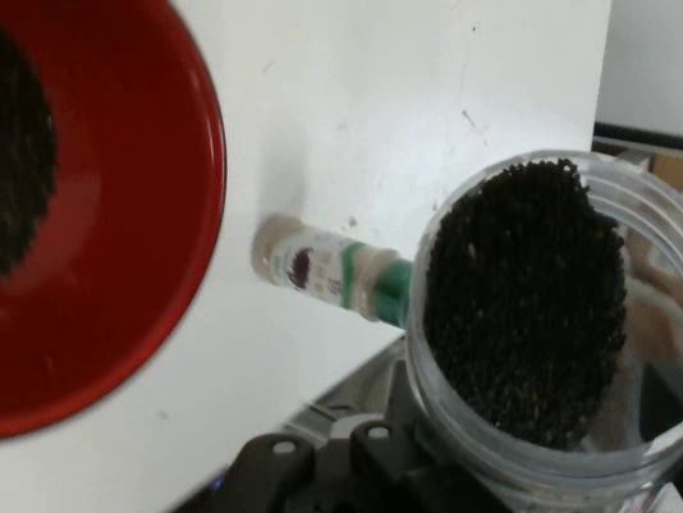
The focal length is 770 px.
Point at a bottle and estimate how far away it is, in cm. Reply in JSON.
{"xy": [328, 270], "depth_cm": 38.8}
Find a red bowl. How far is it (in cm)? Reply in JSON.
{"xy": [141, 230], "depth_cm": 30.0}
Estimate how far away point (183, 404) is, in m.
0.400
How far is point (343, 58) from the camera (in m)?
0.431
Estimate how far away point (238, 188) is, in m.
0.391
